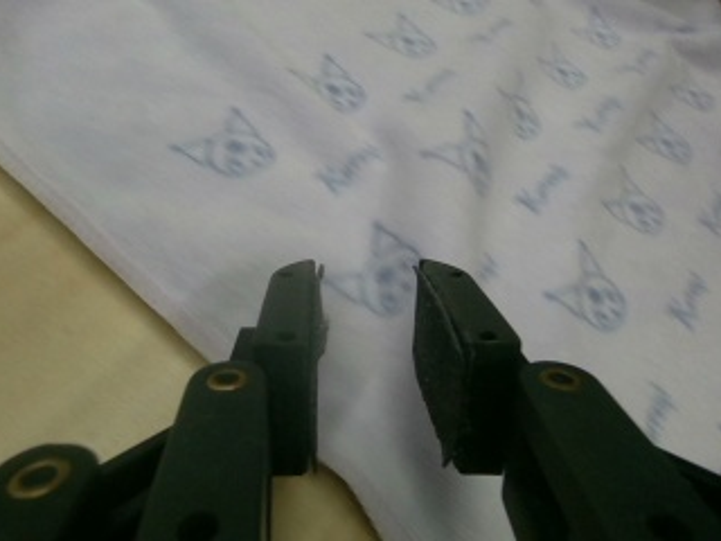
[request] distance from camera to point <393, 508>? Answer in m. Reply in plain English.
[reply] From the viewpoint of this photo, point <393, 508> is 0.099 metres away.
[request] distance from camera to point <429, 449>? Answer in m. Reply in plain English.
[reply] From the viewpoint of this photo, point <429, 449> is 0.111 metres away.
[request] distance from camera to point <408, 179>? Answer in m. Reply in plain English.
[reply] From the viewpoint of this photo, point <408, 179> is 0.171 metres away.
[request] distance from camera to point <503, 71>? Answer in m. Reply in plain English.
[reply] From the viewpoint of this photo, point <503, 71> is 0.221 metres away.
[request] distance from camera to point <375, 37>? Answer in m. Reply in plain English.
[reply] From the viewpoint of this photo, point <375, 37> is 0.206 metres away.
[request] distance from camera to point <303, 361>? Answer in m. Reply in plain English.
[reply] From the viewpoint of this photo, point <303, 361> is 0.077 metres away.
